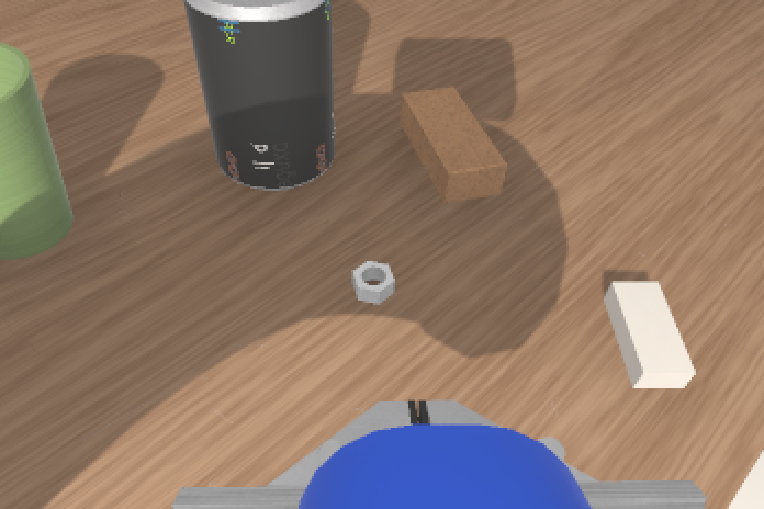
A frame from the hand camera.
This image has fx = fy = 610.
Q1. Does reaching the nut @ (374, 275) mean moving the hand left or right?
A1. left

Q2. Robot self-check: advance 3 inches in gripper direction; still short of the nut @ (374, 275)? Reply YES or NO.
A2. YES

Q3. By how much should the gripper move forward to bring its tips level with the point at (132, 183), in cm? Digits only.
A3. 23.1

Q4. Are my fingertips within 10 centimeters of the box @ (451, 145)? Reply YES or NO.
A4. NO

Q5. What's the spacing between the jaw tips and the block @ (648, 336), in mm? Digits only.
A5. 180

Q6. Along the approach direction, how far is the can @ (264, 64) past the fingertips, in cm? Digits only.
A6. 18.0

